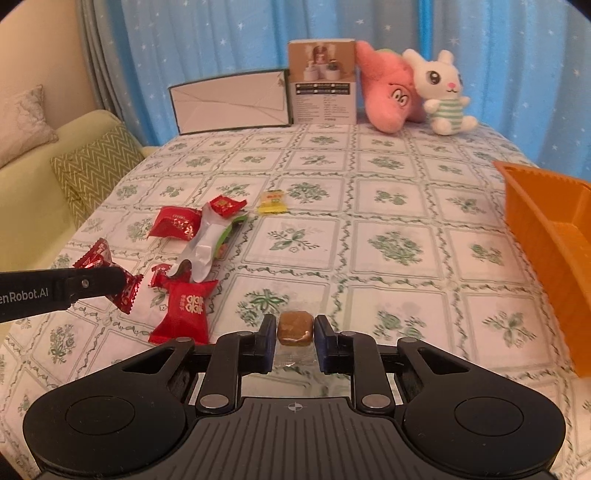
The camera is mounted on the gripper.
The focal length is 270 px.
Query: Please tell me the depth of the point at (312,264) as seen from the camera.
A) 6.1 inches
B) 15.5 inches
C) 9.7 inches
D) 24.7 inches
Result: C)
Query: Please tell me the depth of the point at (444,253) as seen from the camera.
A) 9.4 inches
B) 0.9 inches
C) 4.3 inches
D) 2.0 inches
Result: A)
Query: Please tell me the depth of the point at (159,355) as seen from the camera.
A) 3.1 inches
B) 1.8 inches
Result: A)
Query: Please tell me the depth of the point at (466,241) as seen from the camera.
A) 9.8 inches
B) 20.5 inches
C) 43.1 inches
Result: A)
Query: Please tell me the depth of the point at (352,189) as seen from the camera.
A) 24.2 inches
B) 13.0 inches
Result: B)
